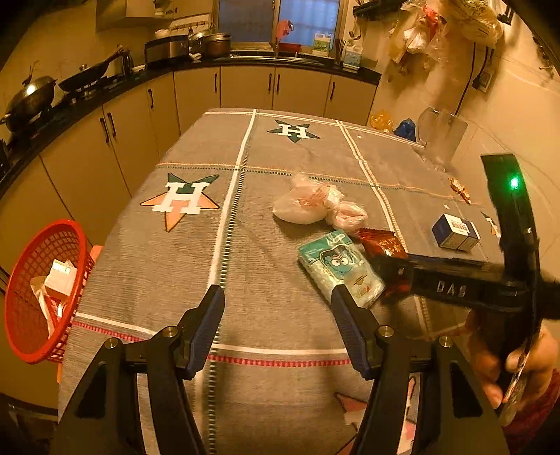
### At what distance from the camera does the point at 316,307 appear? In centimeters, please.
17.5 cm

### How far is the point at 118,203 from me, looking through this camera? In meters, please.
0.868 m

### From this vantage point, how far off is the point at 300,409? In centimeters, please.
11.7 cm

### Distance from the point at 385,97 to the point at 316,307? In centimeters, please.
140.0 cm

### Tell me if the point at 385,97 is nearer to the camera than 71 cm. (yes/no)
no

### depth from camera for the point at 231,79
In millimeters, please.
1144 mm

